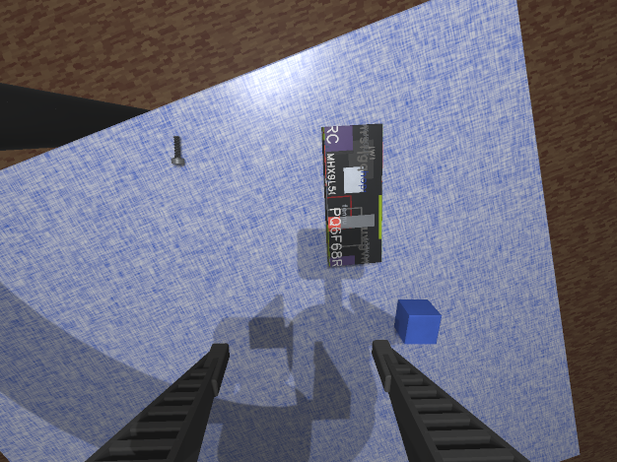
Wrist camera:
Operator: i need the depth for the spot at pixel (611, 72)
Roughly is fine.
Robot: 1219 millimeters
Operator: i need the depth for the bolt near (177, 152)
Roughly is fine.
Robot: 390 millimeters
Operator: i need the depth for the block near (417, 322)
Roughly is fine.
Robot: 444 millimeters
Operator: i need the depth for the spot at pixel (203, 309)
Roughly is fine.
Robot: 464 millimeters
Operator: i need the depth for the box near (353, 193)
Roughly is fine.
Robot: 408 millimeters
